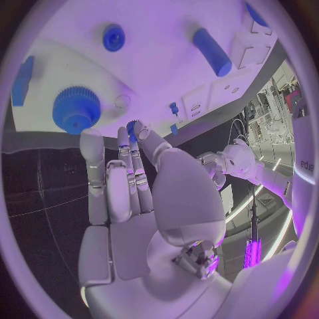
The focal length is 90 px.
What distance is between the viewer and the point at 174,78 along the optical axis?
97 mm

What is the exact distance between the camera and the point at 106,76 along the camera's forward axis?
0.066 metres

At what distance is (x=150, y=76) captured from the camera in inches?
3.25

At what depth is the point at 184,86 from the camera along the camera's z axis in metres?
0.125

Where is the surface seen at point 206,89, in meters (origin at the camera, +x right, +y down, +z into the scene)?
(0.098, -0.111, 0.141)

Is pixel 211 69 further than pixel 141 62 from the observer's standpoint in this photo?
Yes

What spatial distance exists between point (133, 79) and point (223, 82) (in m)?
0.169

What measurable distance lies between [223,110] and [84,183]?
868 mm

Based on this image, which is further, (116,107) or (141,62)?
(116,107)

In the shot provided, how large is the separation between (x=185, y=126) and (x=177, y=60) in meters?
0.277

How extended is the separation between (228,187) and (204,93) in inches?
51.13

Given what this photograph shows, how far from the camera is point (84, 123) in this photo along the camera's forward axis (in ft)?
0.263

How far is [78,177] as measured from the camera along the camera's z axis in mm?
476

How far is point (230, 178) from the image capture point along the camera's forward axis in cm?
101.1

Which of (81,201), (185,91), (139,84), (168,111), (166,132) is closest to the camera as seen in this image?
(139,84)

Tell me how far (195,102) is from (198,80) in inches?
2.06

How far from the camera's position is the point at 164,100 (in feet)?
0.473

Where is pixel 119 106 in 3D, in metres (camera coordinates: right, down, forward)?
(-0.054, -0.062, 0.114)

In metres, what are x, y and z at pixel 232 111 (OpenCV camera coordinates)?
(0.397, -0.199, 0.346)

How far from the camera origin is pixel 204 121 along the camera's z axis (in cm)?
35.2

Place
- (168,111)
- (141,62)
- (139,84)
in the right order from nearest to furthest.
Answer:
(141,62), (139,84), (168,111)

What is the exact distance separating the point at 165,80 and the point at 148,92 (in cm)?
2.4

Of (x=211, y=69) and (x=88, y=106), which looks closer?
(x=88, y=106)
